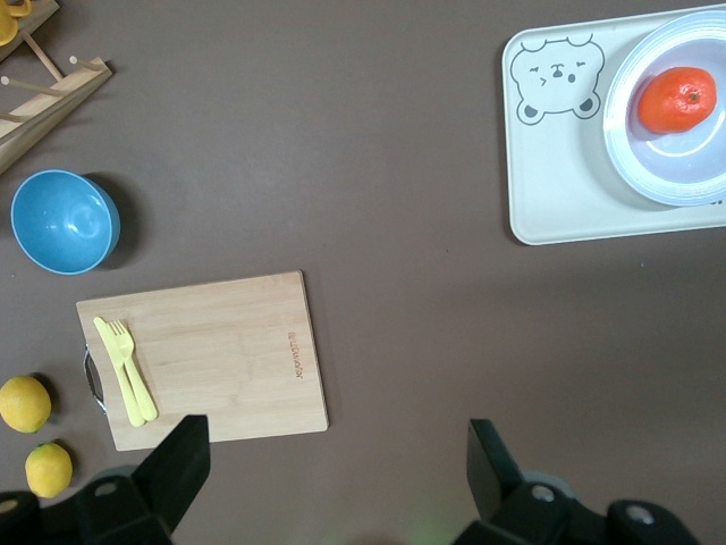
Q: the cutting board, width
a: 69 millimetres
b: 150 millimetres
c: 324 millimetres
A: c: 324 millimetres
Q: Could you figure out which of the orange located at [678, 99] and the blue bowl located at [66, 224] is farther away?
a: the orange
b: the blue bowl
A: b: the blue bowl
